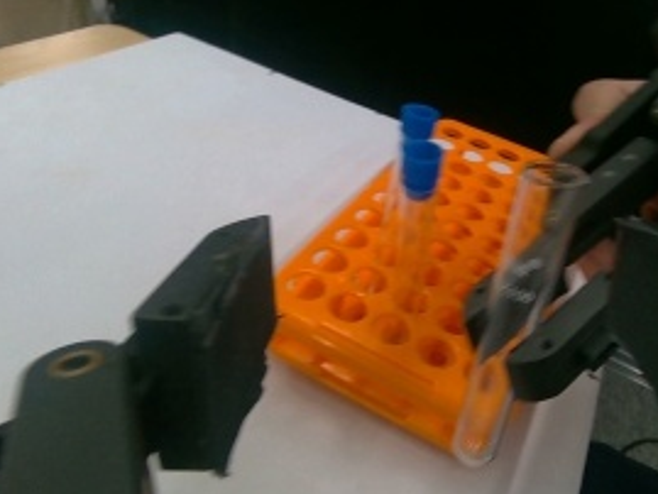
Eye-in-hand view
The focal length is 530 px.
Prompt: How far does the camera sit from point (270, 28), in inches?
Response: 50.9 in

Prompt: How far does the camera sit from point (260, 81), in inches?
Response: 20.5 in

Prompt: How far does the camera sit from point (116, 306), in inches?
Response: 11.6 in

Prompt: How far does the camera sit from point (629, 91), in inches?
Response: 7.5 in

Prompt: How far does the camera sit from point (67, 316), in inches?
Response: 11.3 in

Prompt: How far does the camera sit from point (651, 128), in inches?
Response: 6.5 in

Prompt: Give me the depth of point (211, 299). [inches]
Response: 3.0 in

Prompt: how far apart point (270, 28) and point (67, 316)
[inches]
Response: 45.4 in

